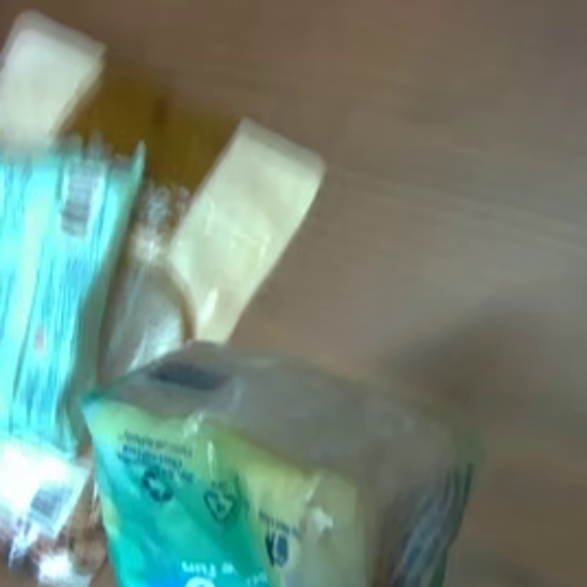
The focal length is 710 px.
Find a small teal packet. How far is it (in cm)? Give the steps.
Pixel: (40, 204)
Edges: (1, 430), (50, 150)
Apparent size = sqrt((50 - 1)^2 + (430 - 150)^2) = 284 px
Physical size: about 11.8 cm
Depth = focal length * physical size / apparent size = 710 * 11.8 / 284 = 29.5 cm
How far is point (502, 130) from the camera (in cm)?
30.6
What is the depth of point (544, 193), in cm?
30.3
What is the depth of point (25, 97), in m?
0.316
